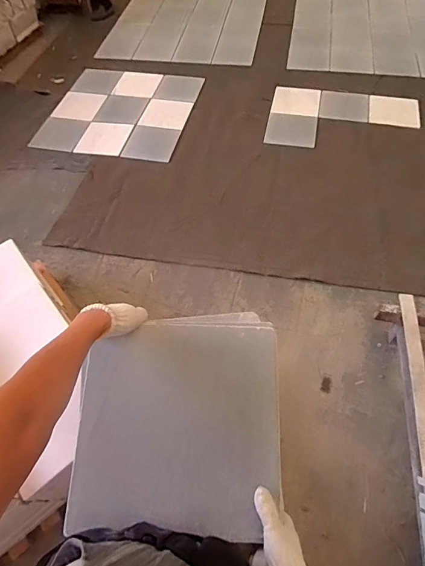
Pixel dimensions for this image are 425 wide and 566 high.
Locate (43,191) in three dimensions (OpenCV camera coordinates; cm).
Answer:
(-97.5, -52.8, 213.4)

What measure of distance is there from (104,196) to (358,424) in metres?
1.681

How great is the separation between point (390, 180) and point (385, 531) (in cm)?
163.1

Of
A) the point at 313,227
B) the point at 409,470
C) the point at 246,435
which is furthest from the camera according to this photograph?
the point at 313,227

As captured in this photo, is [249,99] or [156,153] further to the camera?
[249,99]

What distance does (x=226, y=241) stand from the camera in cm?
185.4

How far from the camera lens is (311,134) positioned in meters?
2.252

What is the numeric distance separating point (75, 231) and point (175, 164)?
71.6 cm

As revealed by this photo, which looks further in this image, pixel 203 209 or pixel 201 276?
pixel 203 209

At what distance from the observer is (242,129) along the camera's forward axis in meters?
2.333

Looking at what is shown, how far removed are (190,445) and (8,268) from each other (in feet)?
3.928

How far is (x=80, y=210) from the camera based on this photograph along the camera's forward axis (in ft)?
6.687

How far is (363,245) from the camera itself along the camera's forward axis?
1.766 metres

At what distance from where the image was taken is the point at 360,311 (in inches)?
63.02

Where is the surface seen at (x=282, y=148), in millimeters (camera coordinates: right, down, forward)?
(424, -817, 2247)

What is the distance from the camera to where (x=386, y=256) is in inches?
67.42

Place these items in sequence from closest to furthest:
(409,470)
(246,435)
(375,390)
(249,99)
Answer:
1. (246,435)
2. (409,470)
3. (375,390)
4. (249,99)

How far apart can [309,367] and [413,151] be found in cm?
149.2

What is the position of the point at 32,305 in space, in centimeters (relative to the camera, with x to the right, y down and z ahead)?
(-64.8, 8.1, 132.9)

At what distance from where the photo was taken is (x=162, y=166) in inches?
86.59

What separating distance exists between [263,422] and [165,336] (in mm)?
204

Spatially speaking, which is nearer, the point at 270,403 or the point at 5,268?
the point at 270,403

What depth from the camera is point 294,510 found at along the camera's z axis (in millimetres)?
1209
